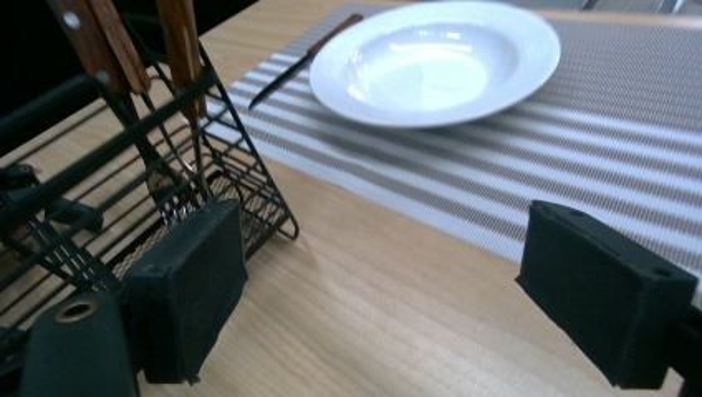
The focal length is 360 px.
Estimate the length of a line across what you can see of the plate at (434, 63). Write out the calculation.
Real span ≈ 20.4 cm
Opposite edges: (313, 64), (557, 64)
Span in the image = 557 - 313 = 244 px
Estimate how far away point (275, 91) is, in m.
0.39
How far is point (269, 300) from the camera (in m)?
0.22
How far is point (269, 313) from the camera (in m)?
0.21
